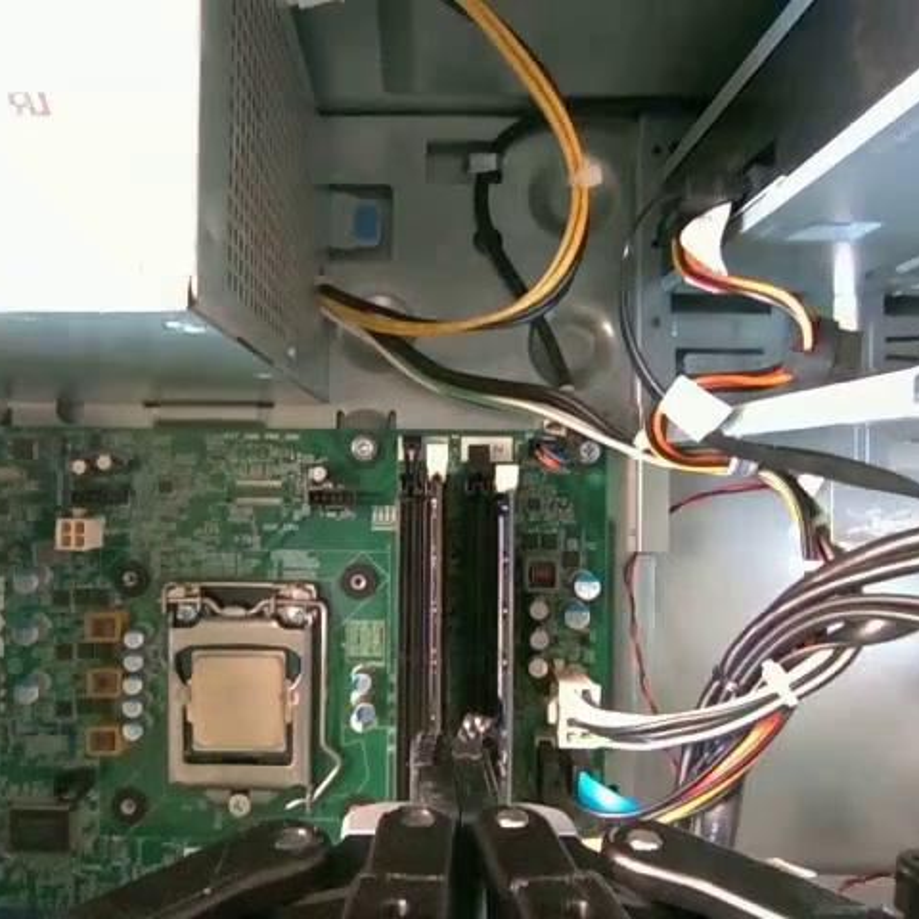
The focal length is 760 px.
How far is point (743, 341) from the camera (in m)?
0.251
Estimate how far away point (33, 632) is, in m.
0.242
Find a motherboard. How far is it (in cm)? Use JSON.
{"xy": [161, 640], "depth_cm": 24.8}
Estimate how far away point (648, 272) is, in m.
0.252
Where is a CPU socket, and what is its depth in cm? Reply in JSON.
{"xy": [242, 640], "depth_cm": 24.4}
